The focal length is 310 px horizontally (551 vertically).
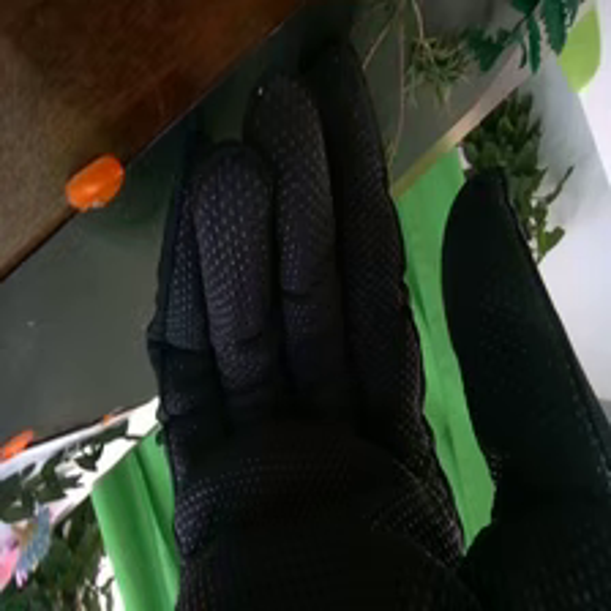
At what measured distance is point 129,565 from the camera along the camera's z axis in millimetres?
1370

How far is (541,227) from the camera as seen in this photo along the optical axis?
3.124 metres

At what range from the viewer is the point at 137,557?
1.378m

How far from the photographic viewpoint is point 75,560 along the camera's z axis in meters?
2.543

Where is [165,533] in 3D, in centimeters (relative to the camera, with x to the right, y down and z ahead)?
(-65.7, 59.2, 140.1)

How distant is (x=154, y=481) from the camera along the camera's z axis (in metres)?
1.415

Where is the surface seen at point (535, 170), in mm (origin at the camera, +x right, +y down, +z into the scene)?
(2328, -765, 3126)

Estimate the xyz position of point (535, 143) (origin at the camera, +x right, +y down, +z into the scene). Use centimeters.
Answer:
(231.4, -91.7, 310.6)

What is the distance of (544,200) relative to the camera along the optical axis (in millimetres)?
3104

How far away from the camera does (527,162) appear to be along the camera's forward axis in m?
3.127

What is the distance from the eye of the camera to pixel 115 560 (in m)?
1.363

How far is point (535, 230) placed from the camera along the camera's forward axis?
3.140 m
